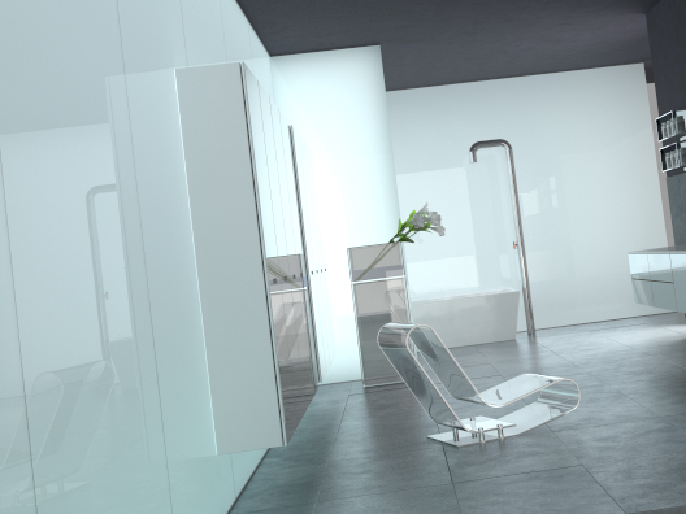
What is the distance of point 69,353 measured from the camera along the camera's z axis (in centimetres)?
402

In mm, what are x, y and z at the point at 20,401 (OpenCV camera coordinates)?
(-922, 413, 3475)

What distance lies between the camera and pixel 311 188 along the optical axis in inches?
453

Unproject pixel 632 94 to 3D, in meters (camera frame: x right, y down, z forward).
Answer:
(4.32, -2.43, 16.82)

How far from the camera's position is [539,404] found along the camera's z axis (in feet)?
28.3

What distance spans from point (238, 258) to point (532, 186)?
10.8 m

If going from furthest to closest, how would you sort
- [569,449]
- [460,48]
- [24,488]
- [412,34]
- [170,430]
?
[460,48] → [412,34] → [569,449] → [170,430] → [24,488]

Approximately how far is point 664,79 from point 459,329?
4814 millimetres

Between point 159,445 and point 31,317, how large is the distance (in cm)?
171

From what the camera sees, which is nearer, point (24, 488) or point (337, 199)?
point (24, 488)

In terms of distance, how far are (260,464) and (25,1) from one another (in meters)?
5.06

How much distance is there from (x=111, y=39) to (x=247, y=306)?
2033mm

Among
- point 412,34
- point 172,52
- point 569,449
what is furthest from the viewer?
point 412,34

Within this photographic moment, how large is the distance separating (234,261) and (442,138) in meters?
10.6

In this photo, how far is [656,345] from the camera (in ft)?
41.2

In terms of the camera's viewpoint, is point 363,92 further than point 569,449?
Yes

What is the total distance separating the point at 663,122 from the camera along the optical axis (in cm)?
1212

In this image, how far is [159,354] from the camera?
545 cm

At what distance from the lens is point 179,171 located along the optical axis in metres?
6.53

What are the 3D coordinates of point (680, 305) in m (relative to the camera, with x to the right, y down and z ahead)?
(3.03, 0.45, 10.17)

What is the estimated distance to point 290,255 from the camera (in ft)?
27.2

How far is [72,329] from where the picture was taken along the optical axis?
4.08 m

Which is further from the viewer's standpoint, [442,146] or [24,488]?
[442,146]
